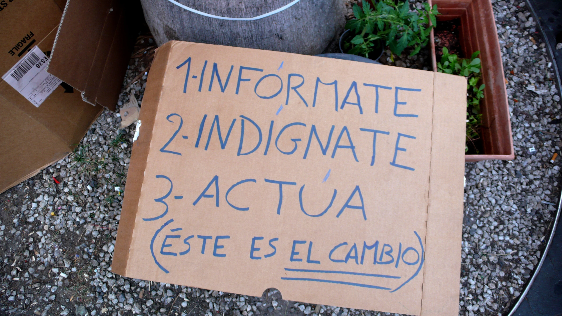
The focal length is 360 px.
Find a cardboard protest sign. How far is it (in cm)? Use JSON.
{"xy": [298, 179], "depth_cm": 58.7}
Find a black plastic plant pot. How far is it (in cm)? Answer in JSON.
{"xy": [371, 55], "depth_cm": 88.7}
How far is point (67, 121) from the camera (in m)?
0.855
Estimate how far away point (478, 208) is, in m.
0.842
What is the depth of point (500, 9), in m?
0.967
